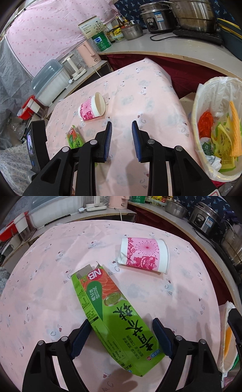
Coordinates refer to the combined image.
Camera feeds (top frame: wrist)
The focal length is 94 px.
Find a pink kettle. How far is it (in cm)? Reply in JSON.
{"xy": [89, 54], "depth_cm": 69.9}
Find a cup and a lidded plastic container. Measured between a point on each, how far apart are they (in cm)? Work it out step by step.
Cup: pixel (90, 108), depth ≈ 25.2 cm
Lidded plastic container: pixel (50, 84), depth ≈ 60.8 cm
Difference in the image plane ≈ 53.7 cm
Depth difference = 60.8 - 25.2 = 35.6 cm
Distance = √(difference in the image plane² + depth difference²) = √(53.7² + 35.6²) = 64.4 cm
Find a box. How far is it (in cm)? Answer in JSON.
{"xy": [74, 138], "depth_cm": 22.4}
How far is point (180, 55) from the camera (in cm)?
24.1
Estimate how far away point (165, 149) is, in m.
0.072
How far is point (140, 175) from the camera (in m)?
0.122
